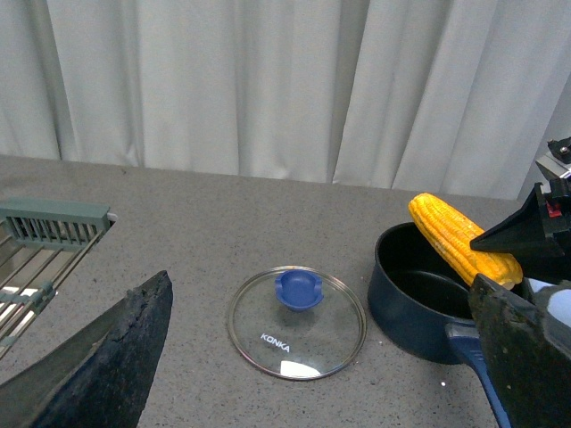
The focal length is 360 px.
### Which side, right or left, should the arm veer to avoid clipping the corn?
left

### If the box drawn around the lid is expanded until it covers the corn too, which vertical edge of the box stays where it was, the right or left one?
left

